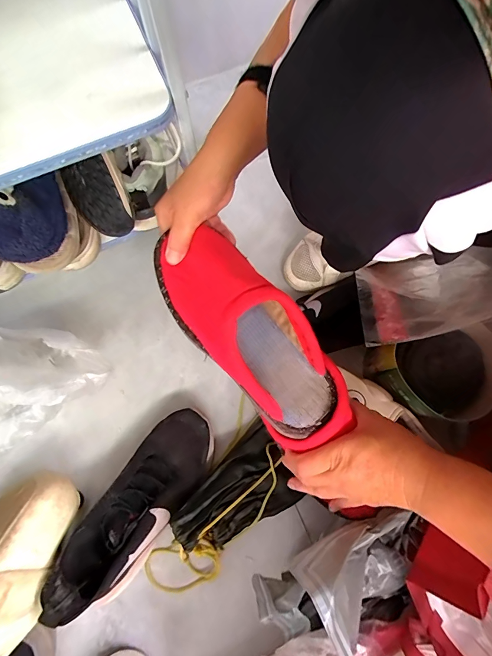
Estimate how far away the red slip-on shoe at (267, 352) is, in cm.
33.0
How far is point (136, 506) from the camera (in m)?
0.395
